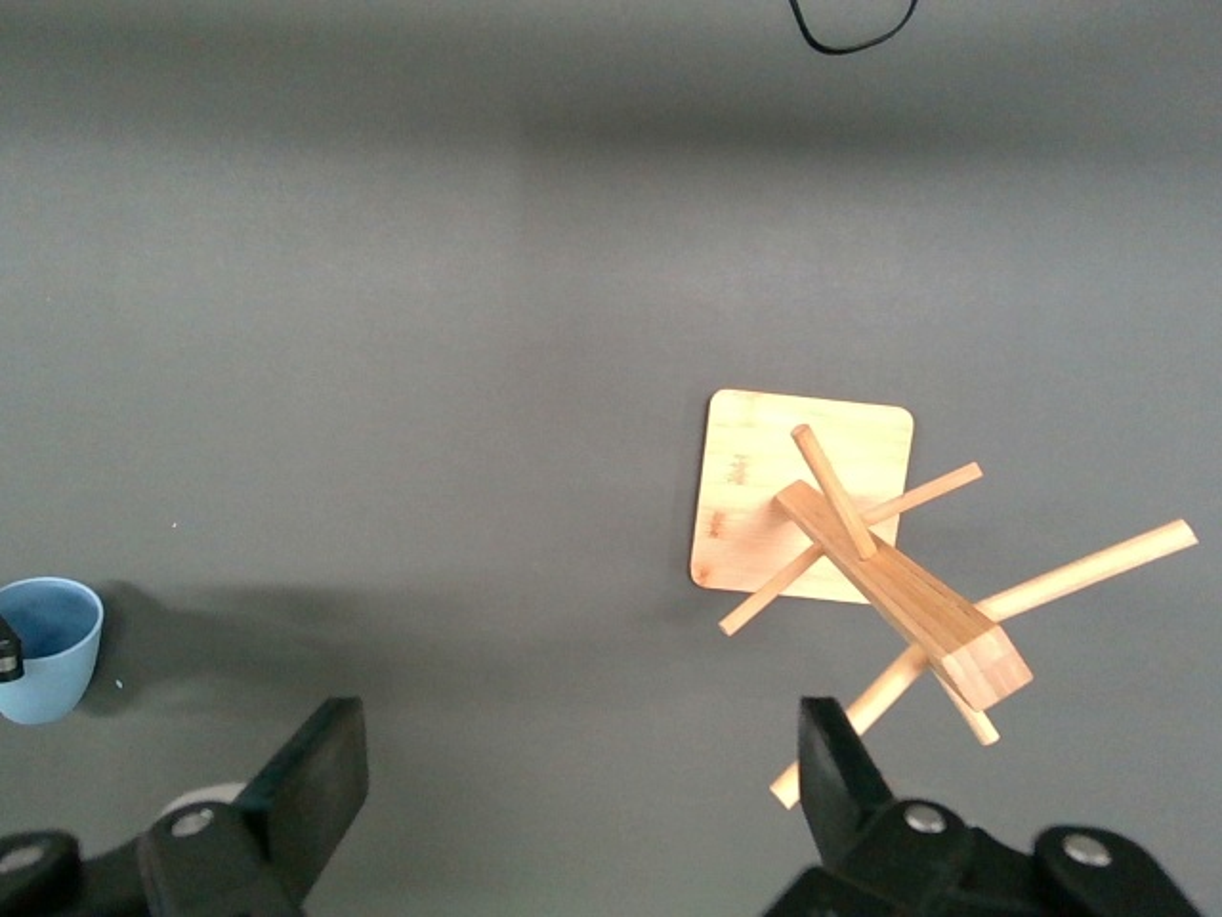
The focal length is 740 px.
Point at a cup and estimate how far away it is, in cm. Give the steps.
Position in the image: (52, 612)
Edge pixels: (52, 577), (52, 721)
Size in the image = 721 - 577 = 144 px
Real size ≈ 11.4 cm
Distance from the camera = focal length × real size / size in the image = 740 × 11.4 / 144 = 58.6 cm
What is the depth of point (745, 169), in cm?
56.5
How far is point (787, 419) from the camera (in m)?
0.58
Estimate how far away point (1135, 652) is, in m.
0.61
